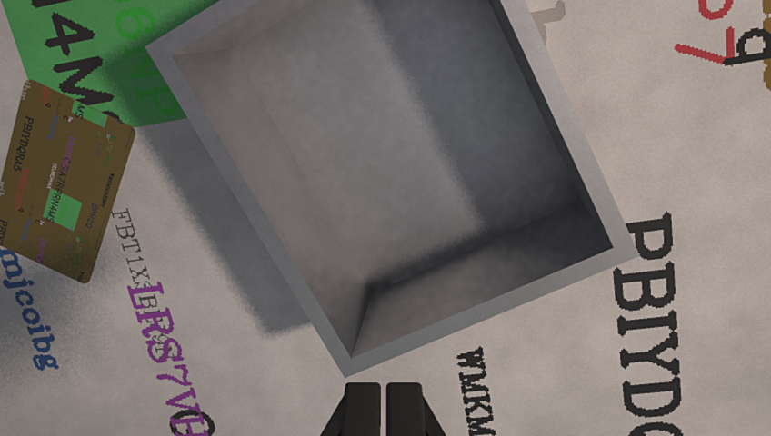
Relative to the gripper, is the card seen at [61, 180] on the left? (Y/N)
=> Y.
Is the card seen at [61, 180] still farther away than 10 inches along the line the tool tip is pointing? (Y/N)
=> N.
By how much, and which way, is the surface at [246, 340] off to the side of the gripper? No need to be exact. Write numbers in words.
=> Left three inches.
